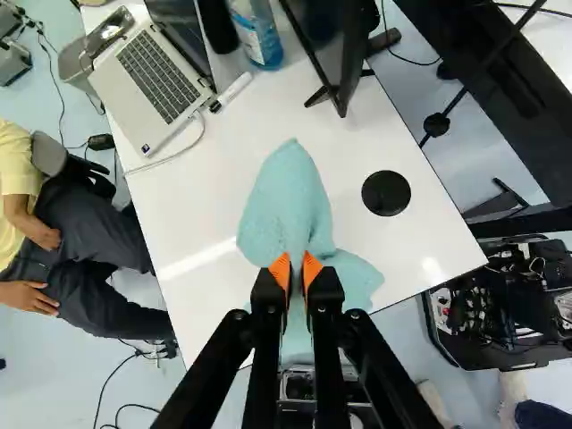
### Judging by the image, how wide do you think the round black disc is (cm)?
around 8.8cm

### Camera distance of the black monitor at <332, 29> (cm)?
around 26.8cm

